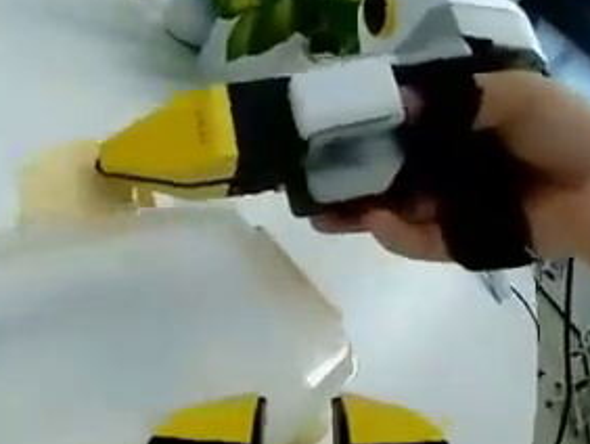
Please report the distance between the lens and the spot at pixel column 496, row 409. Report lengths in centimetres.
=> 38.5 centimetres
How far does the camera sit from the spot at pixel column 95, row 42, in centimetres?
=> 43.1 centimetres
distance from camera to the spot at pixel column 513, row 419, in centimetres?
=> 38.8 centimetres
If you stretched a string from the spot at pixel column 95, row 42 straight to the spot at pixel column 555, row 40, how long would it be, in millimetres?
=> 4942 millimetres
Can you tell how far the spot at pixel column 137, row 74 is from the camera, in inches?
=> 17.4 inches
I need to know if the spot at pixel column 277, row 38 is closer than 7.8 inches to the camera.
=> Nope
